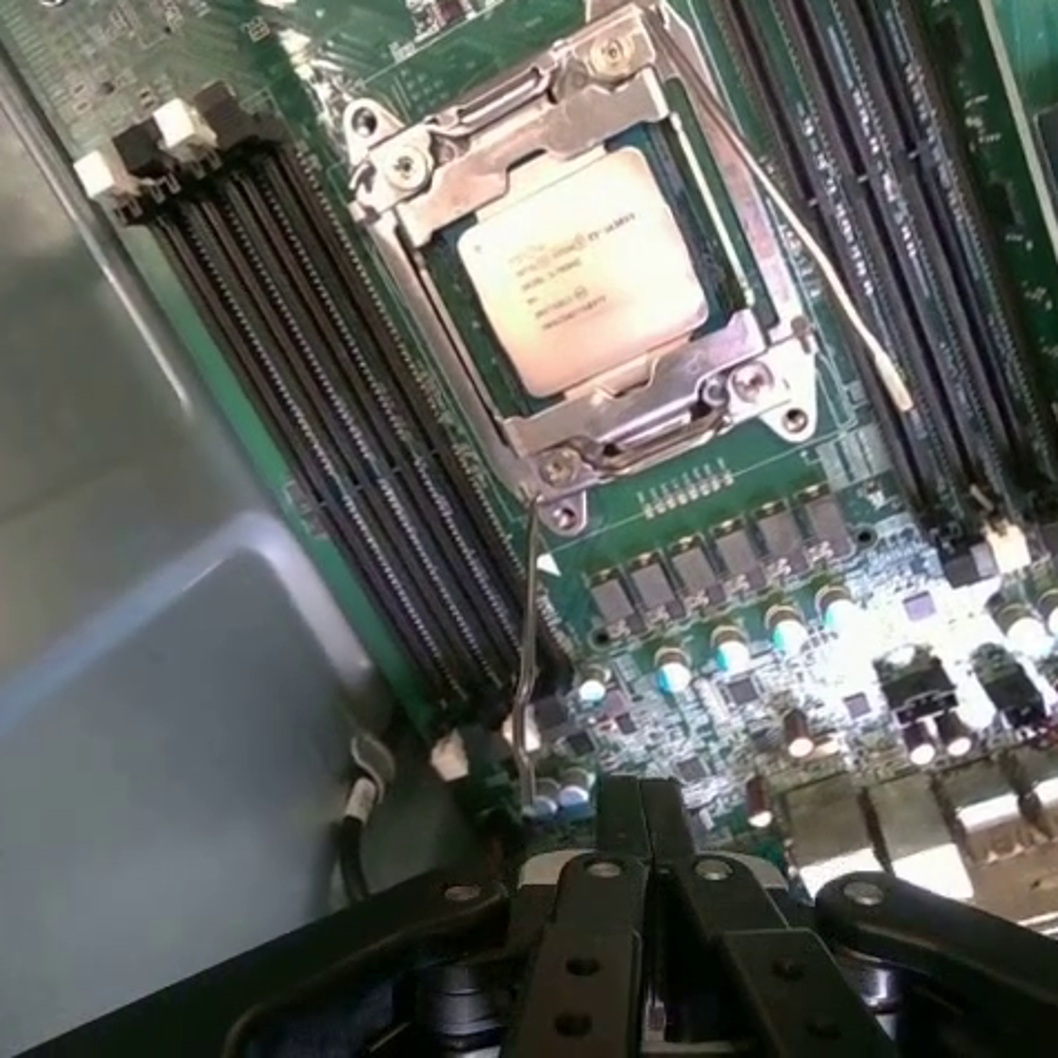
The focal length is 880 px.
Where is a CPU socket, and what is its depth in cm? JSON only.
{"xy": [571, 228], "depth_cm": 17.7}
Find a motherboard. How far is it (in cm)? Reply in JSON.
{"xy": [756, 395], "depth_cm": 18.5}
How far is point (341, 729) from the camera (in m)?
0.21
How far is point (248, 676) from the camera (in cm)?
18.7
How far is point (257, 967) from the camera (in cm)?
8.4
